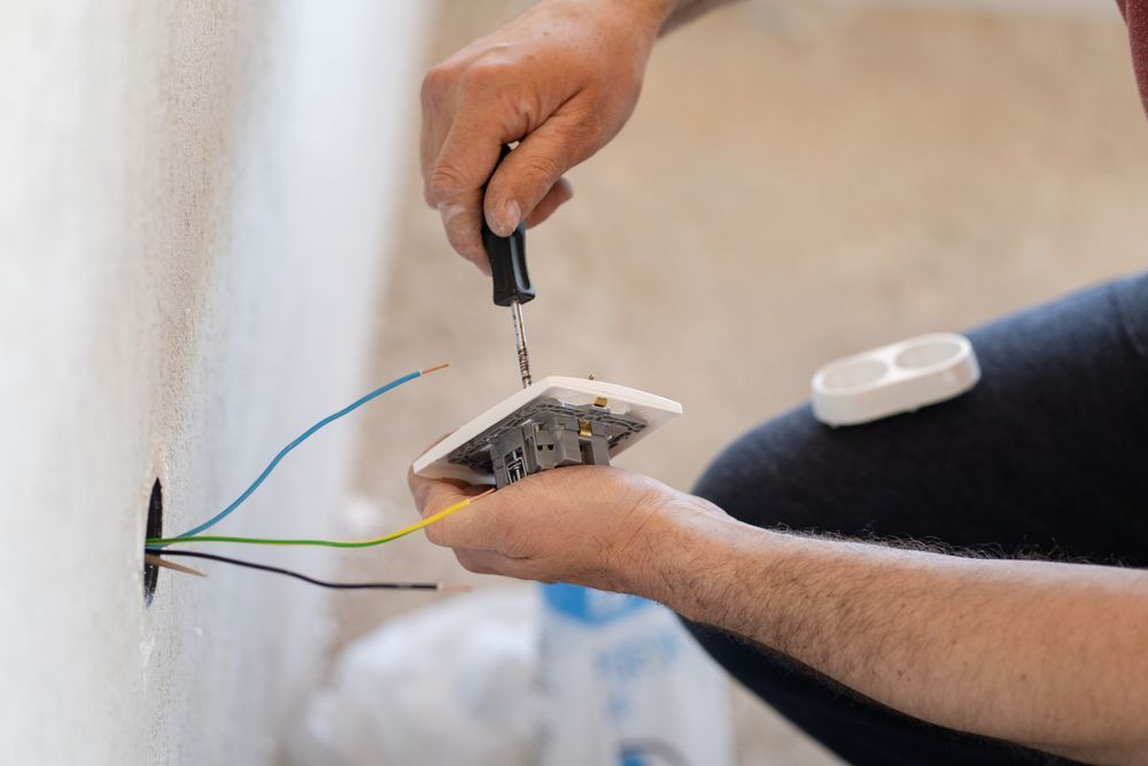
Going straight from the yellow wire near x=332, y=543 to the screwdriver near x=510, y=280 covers 17.1 cm.
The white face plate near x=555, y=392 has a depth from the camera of 77.5 cm.
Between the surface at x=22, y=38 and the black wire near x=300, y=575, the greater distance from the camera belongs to the black wire near x=300, y=575.
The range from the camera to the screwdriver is 89.3 cm.
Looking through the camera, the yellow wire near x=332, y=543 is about 79.1 cm away.
